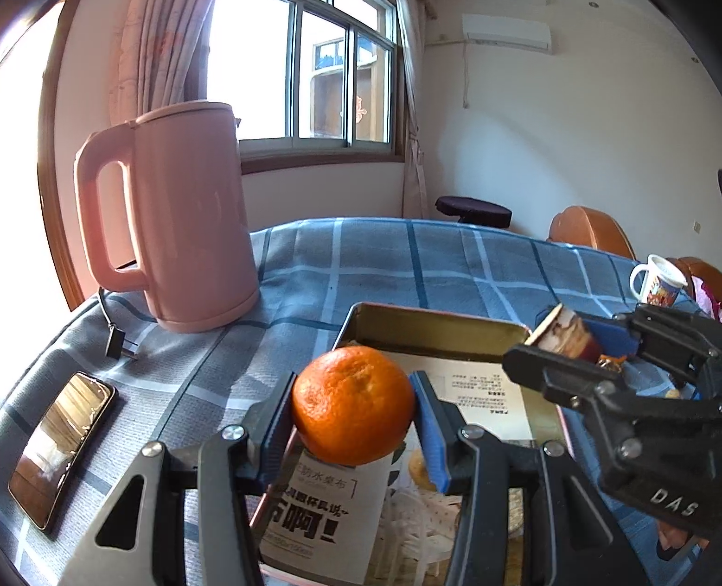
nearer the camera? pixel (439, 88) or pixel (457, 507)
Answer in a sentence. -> Comparing pixel (439, 88) with pixel (457, 507), the nearer to the camera is pixel (457, 507).
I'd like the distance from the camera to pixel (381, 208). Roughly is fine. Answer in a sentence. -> From where the picture was taken, pixel (381, 208) is about 2.1 meters away.
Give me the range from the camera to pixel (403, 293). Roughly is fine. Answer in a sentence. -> Pixel (403, 293) is at a depth of 0.3 meters.
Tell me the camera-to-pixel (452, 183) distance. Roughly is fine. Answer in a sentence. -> The depth of pixel (452, 183) is 2.4 meters.
